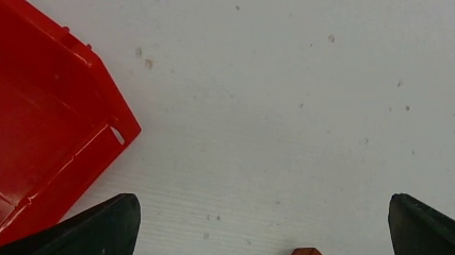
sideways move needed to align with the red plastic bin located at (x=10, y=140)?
Left: 165 mm

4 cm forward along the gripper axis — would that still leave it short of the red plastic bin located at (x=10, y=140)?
Yes

